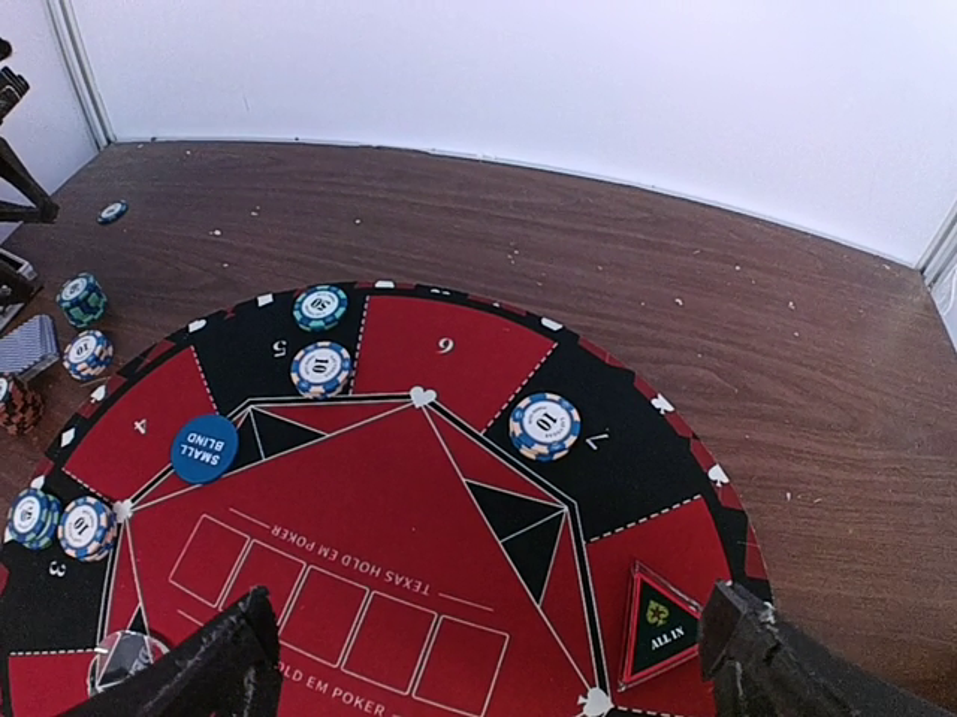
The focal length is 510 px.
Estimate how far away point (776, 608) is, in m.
0.230
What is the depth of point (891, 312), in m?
0.390
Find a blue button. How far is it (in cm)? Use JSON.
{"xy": [207, 441], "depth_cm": 28.0}
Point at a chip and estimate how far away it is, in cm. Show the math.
Position in the image: (543, 421)
Opposite edges: (509, 427), (580, 427)
Size in the image = 580 - 509 = 71 px
Physical size ≈ 4.2 cm
Depth = focal length × physical size / size in the image = 510 × 4.2 / 71 = 30.2 cm
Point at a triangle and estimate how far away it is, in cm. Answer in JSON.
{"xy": [510, 514], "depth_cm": 26.6}
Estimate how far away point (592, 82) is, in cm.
44.0
